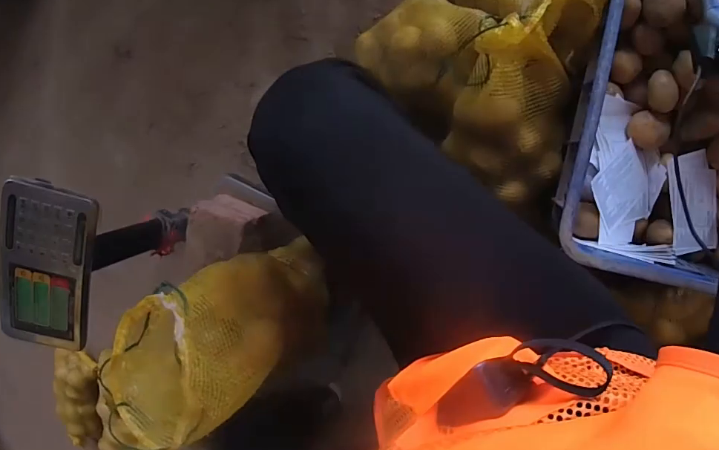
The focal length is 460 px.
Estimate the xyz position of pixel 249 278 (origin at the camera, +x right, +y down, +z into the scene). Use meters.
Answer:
(-0.141, 0.066, 0.566)

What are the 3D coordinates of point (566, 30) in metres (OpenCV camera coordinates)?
(0.267, -0.270, 0.534)

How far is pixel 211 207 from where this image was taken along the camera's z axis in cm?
71.6

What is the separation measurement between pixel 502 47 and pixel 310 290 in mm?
411

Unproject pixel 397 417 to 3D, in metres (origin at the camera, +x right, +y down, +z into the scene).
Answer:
(0.029, 0.180, 0.403)

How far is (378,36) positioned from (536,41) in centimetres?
26.9

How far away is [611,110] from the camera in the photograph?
52.7 centimetres

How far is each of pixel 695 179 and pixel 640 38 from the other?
0.225 m

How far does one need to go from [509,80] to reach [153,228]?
0.661m

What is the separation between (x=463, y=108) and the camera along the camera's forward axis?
584mm

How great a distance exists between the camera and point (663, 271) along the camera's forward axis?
0.457 meters

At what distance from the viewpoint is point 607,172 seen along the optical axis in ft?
1.686

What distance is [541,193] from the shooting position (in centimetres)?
59.3

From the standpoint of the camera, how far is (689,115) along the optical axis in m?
0.505

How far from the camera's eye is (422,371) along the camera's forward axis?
15.09 inches

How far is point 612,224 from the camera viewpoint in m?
0.518
